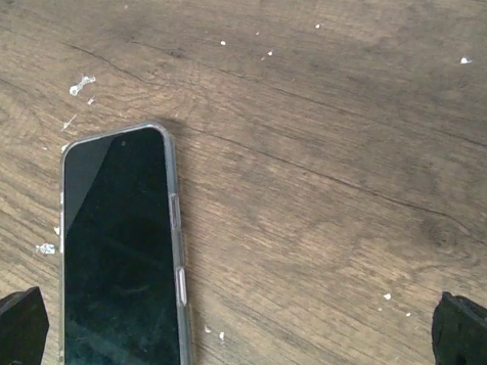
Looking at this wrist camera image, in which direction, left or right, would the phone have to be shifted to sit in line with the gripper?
right
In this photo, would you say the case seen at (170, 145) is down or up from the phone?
up
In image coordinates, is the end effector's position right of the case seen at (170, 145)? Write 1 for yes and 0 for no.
1
